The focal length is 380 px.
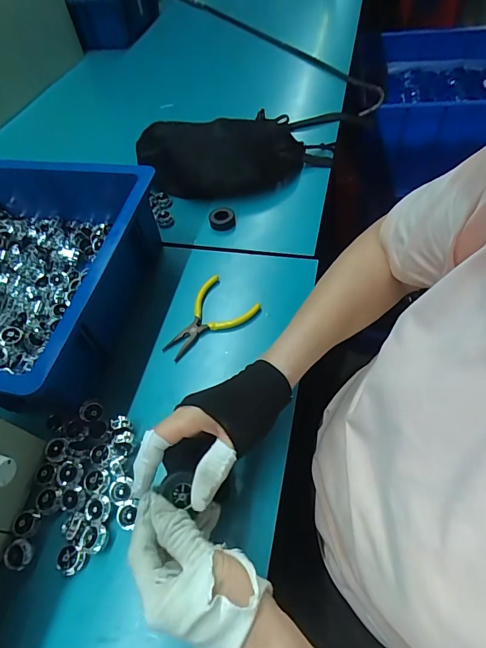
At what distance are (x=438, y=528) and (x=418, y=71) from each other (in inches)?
57.42

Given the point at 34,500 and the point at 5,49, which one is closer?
the point at 34,500

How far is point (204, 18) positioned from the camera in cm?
113.4

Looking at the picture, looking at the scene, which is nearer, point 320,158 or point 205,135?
point 205,135

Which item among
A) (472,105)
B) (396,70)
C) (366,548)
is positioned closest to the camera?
(366,548)

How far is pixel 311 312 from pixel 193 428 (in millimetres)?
156

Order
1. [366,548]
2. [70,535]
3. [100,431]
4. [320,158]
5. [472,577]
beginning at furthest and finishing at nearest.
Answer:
[320,158], [100,431], [70,535], [366,548], [472,577]

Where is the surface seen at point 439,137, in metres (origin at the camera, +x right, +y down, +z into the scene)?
(0.530, -0.502, 1.027)

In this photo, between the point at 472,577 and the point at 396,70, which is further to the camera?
the point at 396,70

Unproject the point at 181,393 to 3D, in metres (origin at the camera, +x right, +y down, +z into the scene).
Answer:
(-0.069, 0.078, 0.429)

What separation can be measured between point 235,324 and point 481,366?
0.284m

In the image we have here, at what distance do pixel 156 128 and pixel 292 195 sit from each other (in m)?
0.247

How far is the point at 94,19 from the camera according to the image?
0.995 metres

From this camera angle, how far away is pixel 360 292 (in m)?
0.378

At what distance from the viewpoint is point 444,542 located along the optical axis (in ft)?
0.732

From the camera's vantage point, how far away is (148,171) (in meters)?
0.468

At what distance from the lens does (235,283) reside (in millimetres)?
502

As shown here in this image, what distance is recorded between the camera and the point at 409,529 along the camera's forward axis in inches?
9.81

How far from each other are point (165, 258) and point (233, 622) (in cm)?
43.2

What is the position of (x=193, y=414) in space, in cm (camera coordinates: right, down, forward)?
(-4.0, 7.3, 31.0)

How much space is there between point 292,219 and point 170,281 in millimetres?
215

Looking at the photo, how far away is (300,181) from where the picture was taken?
24.19 inches

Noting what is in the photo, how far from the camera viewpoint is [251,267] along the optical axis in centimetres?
51.1
